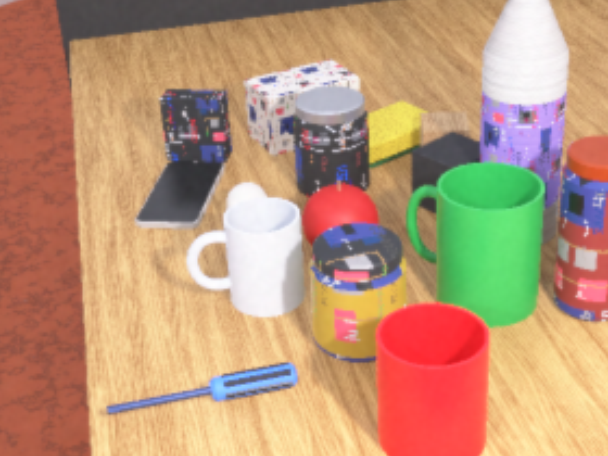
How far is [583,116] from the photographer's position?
131.3 centimetres

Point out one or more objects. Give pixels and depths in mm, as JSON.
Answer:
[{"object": "screwdriver", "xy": [226, 387], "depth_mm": 870}, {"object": "jar", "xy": [598, 226], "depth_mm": 898}, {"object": "mug", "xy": [485, 242], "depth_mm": 910}, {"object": "bottle", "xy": [526, 74], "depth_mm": 972}]

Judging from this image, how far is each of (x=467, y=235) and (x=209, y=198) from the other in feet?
1.15

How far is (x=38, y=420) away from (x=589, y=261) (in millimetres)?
1361

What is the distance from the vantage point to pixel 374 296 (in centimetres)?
87.8

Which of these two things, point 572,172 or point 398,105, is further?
point 398,105

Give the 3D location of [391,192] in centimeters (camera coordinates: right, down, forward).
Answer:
(9.4, -3.8, 117.4)

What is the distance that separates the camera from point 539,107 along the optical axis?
38.91 inches

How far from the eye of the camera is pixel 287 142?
1.26 m

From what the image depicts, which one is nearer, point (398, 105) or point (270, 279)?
point (270, 279)

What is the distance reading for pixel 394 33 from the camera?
62.72 inches

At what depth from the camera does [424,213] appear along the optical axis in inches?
44.46

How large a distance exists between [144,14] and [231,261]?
788 mm

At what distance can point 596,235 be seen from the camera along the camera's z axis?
2.960ft

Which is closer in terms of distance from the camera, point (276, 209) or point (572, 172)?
point (572, 172)

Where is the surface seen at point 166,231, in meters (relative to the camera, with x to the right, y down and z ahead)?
(-0.143, 0.003, 1.126)

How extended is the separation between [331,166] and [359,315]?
281mm

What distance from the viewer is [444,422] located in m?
0.78
